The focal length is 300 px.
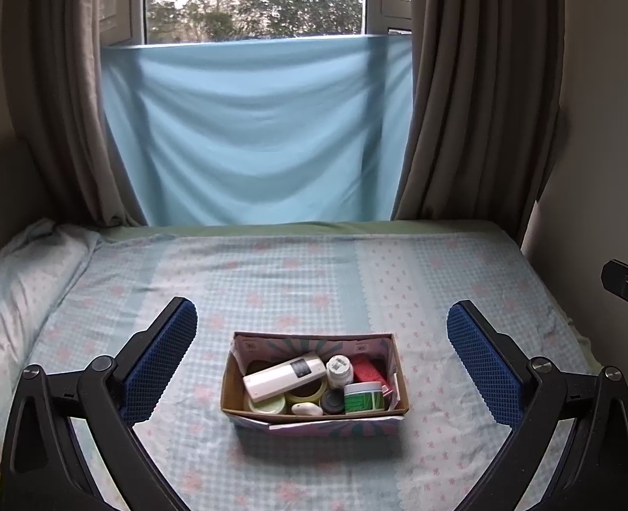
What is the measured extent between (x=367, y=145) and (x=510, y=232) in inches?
28.94

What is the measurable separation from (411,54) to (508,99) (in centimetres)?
40.2

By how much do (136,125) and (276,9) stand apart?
0.72m

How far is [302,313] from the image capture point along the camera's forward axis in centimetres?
76.0

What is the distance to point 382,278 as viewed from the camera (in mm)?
847

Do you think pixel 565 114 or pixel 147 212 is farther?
pixel 147 212

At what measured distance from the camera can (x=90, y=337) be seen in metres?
0.66

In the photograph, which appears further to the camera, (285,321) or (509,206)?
(509,206)

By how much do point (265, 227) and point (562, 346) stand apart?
102.8cm

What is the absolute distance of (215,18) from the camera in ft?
2.66

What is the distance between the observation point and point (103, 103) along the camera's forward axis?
0.87 metres

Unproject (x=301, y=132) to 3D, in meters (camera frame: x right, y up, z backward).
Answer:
(-0.049, 0.461, -1.062)

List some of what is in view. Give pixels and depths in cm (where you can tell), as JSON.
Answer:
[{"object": "light blue cloth", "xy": [256, 133], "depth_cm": 105.6}, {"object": "bed", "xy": [323, 278], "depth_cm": 85.4}, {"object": "pillow", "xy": [8, 303]}]

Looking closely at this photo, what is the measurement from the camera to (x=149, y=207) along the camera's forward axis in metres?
1.17

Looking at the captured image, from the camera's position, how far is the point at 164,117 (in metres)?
0.98

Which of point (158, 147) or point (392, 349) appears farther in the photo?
point (158, 147)

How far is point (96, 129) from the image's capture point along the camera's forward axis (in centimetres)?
84.6

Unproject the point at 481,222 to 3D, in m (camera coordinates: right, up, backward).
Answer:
(0.663, 0.116, -1.044)
